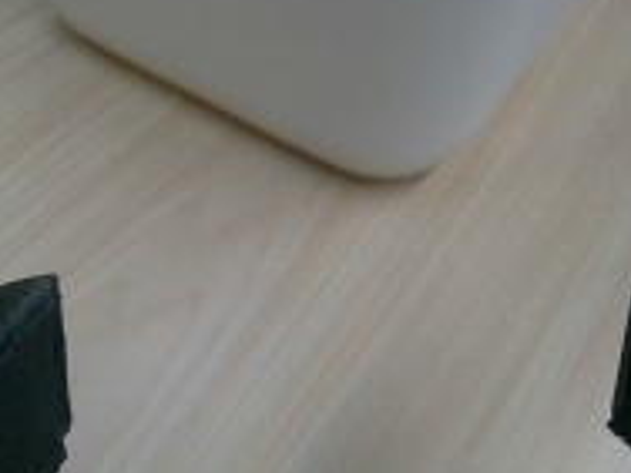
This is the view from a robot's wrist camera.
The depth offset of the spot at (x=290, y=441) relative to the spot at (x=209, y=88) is -6 cm.
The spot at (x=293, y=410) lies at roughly 19 cm from the camera.
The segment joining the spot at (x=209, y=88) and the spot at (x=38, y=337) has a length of 17 cm.
